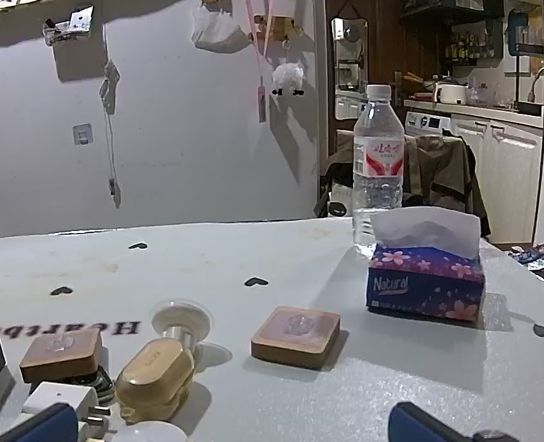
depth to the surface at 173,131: 1.29 m
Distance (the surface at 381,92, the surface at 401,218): 0.20 m
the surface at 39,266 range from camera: 0.61 m
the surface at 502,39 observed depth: 2.69 m
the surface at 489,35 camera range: 2.79 m
